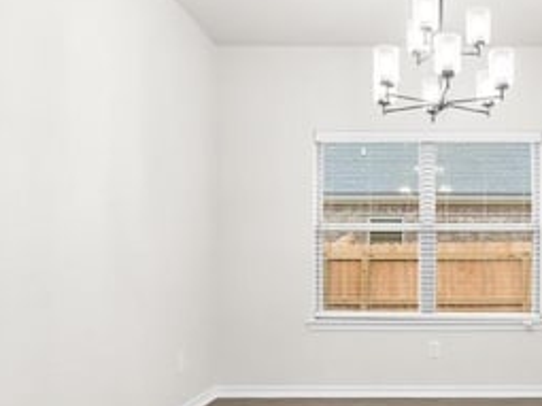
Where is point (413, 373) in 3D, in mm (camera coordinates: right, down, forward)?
(1047, 1255, 5677)

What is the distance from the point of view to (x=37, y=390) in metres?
3.23

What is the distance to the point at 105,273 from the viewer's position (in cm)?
393

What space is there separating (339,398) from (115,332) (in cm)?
218

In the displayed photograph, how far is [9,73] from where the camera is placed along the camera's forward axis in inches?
124

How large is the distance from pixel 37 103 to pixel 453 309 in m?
3.55

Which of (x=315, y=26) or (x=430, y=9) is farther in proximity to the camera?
(x=315, y=26)

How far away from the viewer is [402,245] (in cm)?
598

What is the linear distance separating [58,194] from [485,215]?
3.41 metres

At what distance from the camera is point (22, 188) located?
3183mm

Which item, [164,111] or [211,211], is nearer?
[164,111]

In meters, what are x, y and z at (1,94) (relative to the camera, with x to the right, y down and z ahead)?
(-0.93, -0.37, 3.07)

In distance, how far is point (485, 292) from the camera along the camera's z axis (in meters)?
5.78

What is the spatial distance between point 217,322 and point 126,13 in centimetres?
243

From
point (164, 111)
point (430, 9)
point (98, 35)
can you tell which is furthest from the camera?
point (164, 111)

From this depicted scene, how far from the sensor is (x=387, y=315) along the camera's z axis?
5.80m

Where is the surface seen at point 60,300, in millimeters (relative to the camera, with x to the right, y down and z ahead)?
(-841, 411, 3445)

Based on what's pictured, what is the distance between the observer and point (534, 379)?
5.48 meters

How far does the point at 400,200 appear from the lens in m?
5.98

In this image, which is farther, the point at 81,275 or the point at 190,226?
the point at 190,226

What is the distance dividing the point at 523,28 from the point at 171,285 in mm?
2877

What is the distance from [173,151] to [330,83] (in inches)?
59.2

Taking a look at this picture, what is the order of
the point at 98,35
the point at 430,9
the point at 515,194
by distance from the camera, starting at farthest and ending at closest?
the point at 515,194 > the point at 98,35 > the point at 430,9
